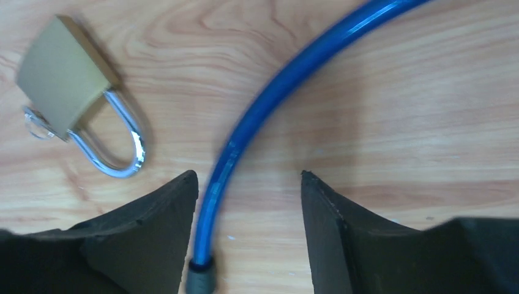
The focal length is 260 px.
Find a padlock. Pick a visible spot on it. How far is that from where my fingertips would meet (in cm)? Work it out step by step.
Where the fingertips would meet: pixel (246, 177), depth ≈ 14.9 cm
Padlock: pixel (67, 76), depth ≈ 16.3 cm
Forward = object depth − fingertip depth = 16.3 − 14.9 = 1.4 cm
Right of the fingertips ≈ -11.2 cm
Down from the fingertips ≈ -6.1 cm
Distance = √(forward² + right² + down²) = √(1.4² + (-11.2)² + (-6.1)²) = 12.8 cm
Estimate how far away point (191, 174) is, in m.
0.138
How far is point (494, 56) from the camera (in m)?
0.109
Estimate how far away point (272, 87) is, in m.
0.132
